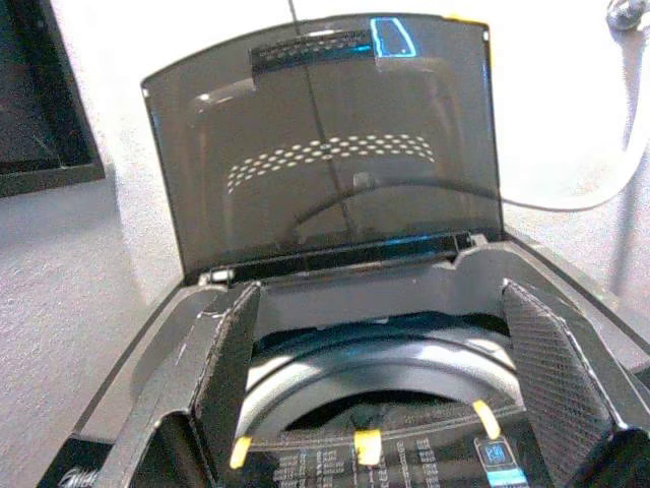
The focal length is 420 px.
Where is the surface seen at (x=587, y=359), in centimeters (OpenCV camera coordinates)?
(4.7, 2.0, 7.6)

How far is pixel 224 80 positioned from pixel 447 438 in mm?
460

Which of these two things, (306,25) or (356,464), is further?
(306,25)

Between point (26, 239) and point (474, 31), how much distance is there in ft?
1.978

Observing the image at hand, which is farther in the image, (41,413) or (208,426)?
(41,413)

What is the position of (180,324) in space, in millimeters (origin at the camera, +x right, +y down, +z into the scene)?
(-169, 88, 474)

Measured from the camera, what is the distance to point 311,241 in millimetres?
560

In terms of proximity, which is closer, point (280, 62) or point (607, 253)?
point (280, 62)

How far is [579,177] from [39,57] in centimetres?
88.8

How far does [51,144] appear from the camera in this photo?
2.098 ft

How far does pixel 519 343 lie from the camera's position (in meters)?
0.101

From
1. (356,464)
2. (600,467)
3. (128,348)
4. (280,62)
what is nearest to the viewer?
(600,467)

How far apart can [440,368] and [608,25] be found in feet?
1.948

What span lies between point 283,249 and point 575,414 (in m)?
0.500

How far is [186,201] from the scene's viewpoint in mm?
556

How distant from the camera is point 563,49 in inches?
25.69

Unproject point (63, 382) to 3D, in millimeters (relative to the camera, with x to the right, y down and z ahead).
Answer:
(-351, 179, 550)

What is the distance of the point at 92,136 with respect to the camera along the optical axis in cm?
67.1

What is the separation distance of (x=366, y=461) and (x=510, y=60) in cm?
63.1

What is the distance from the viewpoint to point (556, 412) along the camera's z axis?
0.081m

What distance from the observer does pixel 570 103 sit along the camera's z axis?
67.1cm

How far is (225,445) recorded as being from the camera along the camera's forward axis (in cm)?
7.9

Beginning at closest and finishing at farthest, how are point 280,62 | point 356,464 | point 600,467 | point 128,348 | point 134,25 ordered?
point 600,467 < point 356,464 < point 128,348 < point 280,62 < point 134,25
